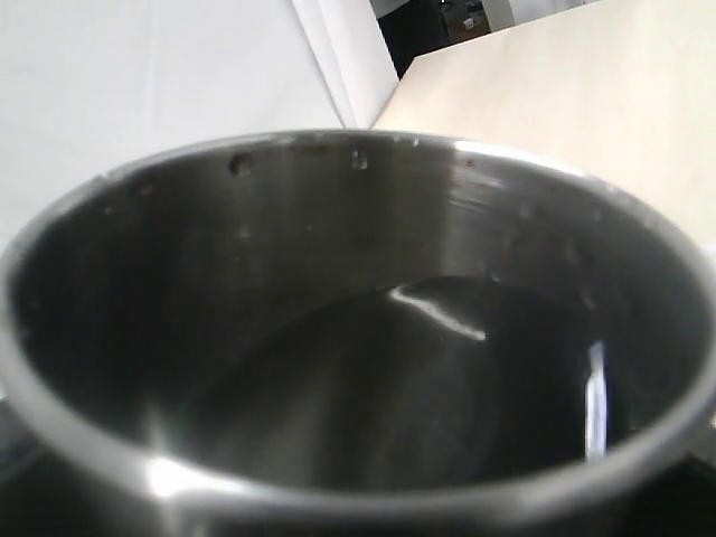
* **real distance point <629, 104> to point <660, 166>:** 11.4 cm
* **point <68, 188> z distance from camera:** 43.2 cm
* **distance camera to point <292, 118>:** 67.0 cm
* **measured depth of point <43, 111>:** 41.7 cm
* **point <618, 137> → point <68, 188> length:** 47.4 cm
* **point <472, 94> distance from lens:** 72.7 cm
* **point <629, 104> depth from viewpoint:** 54.1 cm
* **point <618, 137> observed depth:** 51.1 cm
